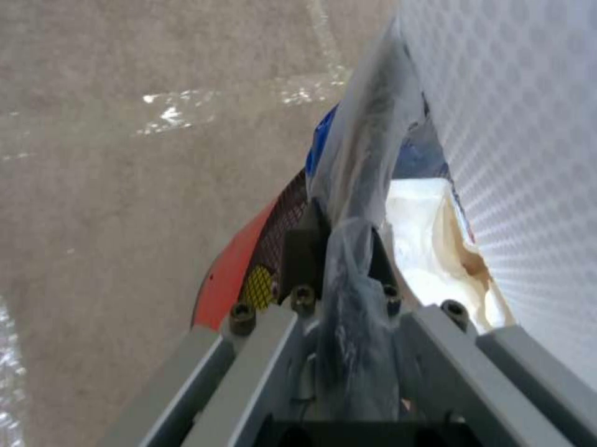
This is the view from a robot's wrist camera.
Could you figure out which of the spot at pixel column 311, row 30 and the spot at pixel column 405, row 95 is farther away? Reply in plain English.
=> The spot at pixel column 311, row 30 sits farther back.
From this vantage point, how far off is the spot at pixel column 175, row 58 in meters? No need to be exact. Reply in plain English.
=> The depth is 0.44 m.
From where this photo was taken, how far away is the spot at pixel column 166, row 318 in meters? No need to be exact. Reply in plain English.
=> That's 0.36 m.
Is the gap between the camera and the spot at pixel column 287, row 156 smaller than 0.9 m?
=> Yes.
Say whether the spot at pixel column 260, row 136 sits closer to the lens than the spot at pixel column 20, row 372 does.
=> No.
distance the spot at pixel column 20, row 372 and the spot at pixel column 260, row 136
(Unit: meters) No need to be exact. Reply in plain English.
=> Around 0.35 m.
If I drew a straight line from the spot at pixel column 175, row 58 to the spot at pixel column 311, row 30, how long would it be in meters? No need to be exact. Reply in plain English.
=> Around 0.28 m.
